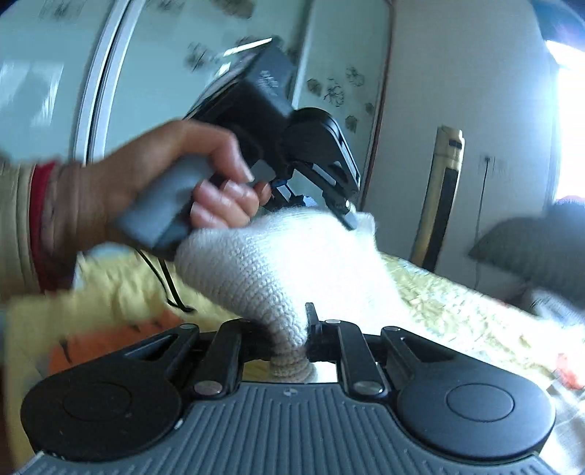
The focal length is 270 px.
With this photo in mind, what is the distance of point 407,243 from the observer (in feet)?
5.077

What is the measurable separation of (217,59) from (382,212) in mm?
1295

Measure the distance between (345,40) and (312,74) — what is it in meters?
0.381

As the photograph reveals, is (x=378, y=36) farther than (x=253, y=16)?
Yes

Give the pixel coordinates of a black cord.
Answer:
(172,289)

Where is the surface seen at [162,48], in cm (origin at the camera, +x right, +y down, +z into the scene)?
(-36.9, -57.4, 58.3)

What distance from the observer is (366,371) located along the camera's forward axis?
0.064 meters

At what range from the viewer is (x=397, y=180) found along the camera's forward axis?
155.2cm

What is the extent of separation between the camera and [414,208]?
1.496 meters

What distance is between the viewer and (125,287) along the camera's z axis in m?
0.338

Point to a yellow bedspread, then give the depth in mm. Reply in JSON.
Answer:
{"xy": [117, 292], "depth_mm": 319}

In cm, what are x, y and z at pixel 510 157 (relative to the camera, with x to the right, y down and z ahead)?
(122.2, -47.8, 107.2)

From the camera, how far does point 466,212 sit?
1.264 m

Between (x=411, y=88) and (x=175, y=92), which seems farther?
(x=411, y=88)

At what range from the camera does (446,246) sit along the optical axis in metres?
1.352

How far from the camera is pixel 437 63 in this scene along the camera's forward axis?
1242 mm

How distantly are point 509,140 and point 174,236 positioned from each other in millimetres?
1680

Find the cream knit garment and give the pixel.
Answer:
(292, 263)

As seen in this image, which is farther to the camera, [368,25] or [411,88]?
[411,88]

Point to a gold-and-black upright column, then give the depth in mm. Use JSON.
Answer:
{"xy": [441, 197], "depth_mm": 971}

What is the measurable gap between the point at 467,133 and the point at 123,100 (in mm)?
1633
